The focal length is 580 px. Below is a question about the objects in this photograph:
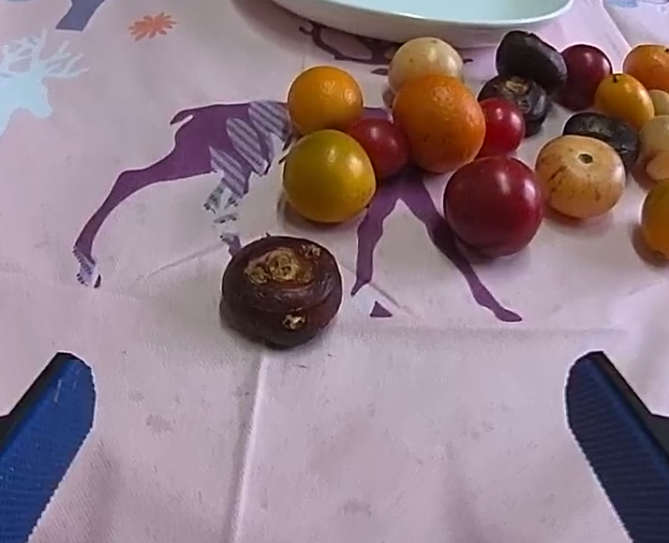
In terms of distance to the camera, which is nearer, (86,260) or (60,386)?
(60,386)

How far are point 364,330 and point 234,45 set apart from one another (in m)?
0.21

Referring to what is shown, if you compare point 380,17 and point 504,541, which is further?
point 380,17

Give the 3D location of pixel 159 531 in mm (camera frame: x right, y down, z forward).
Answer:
(-51, 78, 153)

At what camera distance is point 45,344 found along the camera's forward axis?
188 millimetres

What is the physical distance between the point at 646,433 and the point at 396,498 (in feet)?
0.32

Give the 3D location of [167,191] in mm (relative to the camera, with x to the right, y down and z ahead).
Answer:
(-74, -34, 246)

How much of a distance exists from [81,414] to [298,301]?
0.304ft

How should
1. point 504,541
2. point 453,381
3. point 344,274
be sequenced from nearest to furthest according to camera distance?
1. point 504,541
2. point 453,381
3. point 344,274

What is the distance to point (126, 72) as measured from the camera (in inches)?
12.07

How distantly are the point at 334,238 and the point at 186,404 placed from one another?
0.307ft

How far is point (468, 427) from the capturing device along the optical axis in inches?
7.24

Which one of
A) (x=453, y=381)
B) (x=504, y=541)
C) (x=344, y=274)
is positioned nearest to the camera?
(x=504, y=541)

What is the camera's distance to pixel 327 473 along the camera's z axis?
171 millimetres

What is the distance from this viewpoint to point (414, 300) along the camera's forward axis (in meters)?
0.22

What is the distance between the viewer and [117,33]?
0.34 m

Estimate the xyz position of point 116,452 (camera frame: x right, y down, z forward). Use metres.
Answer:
(-0.068, 0.059, 0.167)

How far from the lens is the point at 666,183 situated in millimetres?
235

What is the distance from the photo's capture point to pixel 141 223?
232 mm

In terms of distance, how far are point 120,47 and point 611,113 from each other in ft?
0.98

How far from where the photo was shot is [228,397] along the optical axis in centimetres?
18.5

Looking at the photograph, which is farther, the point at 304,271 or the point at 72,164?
the point at 72,164

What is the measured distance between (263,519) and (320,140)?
14.4 cm
